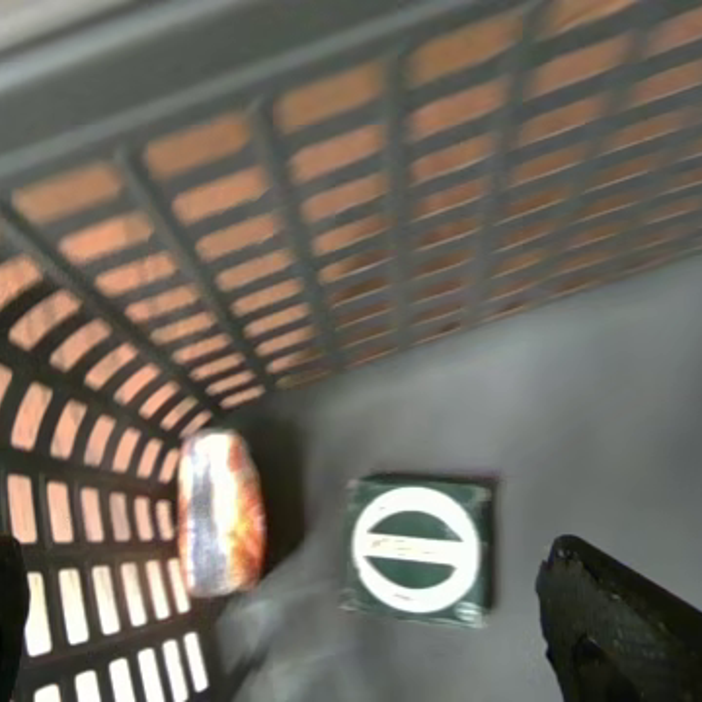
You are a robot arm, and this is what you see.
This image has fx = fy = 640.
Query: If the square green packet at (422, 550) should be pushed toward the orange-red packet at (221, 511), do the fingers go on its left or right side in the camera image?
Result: right
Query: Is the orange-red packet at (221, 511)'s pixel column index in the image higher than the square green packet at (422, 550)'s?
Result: no
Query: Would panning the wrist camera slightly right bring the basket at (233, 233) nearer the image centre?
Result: no
